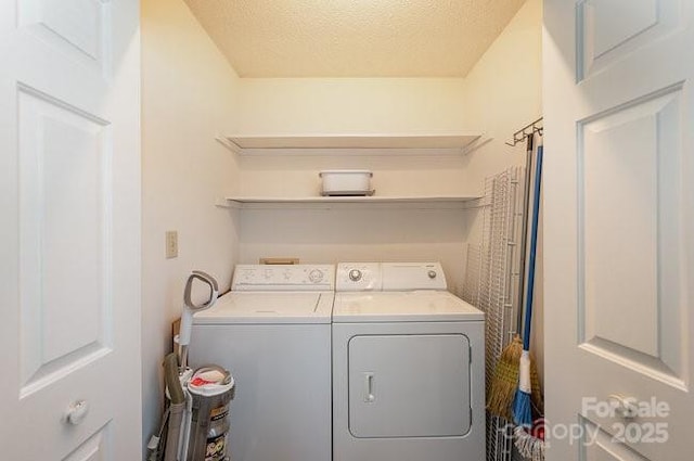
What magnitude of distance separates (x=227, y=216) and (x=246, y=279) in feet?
1.46

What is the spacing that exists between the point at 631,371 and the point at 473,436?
1.11 metres

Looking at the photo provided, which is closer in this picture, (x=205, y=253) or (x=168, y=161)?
(x=168, y=161)

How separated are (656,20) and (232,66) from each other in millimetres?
2288

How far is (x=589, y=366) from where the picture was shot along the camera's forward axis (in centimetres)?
86

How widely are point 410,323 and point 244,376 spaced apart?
0.84m

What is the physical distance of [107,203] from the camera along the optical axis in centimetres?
84

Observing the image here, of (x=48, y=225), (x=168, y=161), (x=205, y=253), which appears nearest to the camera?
(x=48, y=225)

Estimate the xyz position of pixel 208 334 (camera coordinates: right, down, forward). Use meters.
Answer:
(-0.67, 0.50, 1.61)

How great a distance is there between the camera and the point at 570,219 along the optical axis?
2.97 ft

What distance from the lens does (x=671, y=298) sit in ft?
2.18

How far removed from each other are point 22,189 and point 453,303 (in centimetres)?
180

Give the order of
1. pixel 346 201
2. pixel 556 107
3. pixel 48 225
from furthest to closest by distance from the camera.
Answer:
pixel 346 201 > pixel 556 107 > pixel 48 225

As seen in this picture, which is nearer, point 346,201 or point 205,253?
point 205,253

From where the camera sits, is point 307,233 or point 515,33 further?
point 307,233

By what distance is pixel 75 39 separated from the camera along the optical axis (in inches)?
29.2

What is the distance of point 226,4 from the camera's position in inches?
66.4

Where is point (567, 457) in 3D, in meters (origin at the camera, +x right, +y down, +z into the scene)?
(0.62, 0.63, 0.93)

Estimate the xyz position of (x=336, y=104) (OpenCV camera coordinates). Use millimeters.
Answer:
(-77, -938, 2482)

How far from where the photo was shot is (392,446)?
1609 millimetres

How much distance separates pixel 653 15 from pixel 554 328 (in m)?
0.79

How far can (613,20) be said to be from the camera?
0.78 metres

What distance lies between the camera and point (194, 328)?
161 cm
